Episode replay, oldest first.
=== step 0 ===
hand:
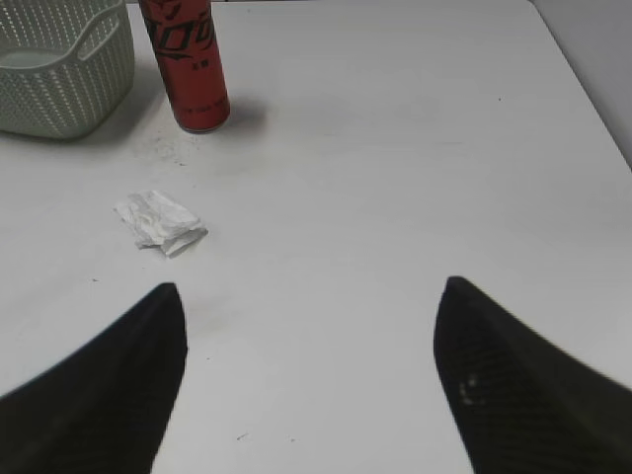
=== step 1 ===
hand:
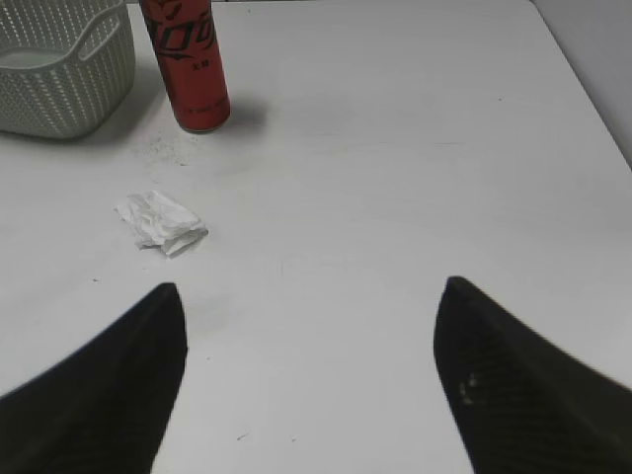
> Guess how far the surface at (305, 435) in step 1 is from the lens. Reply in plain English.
The surface at (305, 435) in step 1 has a depth from the camera of 28.9 cm.
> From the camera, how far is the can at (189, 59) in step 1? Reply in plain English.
The z-distance from the camera to the can at (189, 59) in step 1 is 39.9 cm.
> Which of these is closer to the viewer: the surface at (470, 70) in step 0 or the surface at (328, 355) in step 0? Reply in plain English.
Of the surface at (470, 70) in step 0 and the surface at (328, 355) in step 0, nearest the camera position is the surface at (328, 355) in step 0.
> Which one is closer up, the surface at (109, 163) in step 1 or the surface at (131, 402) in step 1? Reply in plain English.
Of the surface at (109, 163) in step 1 and the surface at (131, 402) in step 1, the shallower in depth is the surface at (131, 402) in step 1.
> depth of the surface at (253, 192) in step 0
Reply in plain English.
The camera is separated from the surface at (253, 192) in step 0 by 41.0 cm.
